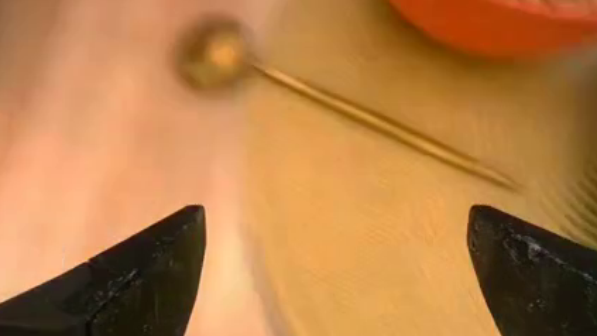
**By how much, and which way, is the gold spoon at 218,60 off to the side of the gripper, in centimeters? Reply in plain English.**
With respect to the gripper tips, the lateral displacement of the gold spoon at 218,60 is 5.1 cm to the left.

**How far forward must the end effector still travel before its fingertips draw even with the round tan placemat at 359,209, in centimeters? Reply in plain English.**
The round tan placemat at 359,209 lies ahead of the gripper tips, along the gripper axis, by 9.7 cm.

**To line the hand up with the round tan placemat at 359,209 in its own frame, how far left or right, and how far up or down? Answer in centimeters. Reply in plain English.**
The in-plane displacement from the gripper axis to the round tan placemat at 359,209 amounts to 2.1 cm to the right and 4.8 cm down.

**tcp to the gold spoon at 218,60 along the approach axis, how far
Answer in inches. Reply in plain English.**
Depth-wise, along the approach, the gold spoon at 218,60 lies in front of the fingers by 6.1 in.

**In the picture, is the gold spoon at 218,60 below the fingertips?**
No.

